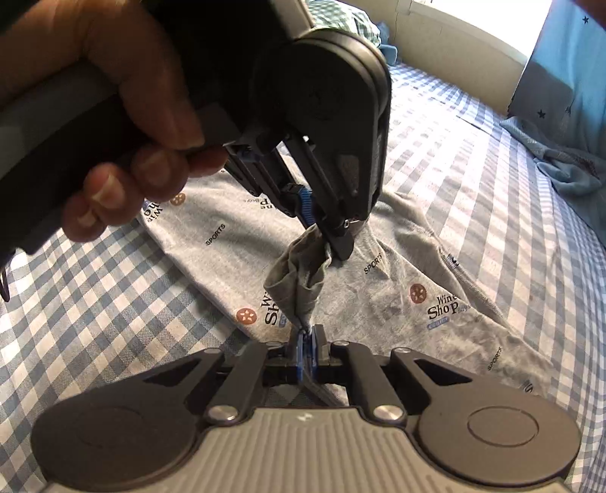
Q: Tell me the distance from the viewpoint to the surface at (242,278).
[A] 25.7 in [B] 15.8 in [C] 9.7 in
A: C
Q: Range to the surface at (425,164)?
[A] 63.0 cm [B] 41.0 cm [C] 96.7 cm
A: B
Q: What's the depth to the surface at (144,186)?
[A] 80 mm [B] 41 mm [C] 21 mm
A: A
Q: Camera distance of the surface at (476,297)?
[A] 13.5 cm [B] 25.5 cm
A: B
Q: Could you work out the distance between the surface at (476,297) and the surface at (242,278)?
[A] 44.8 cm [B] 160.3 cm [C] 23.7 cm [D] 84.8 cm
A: C
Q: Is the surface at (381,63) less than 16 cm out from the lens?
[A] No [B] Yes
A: B
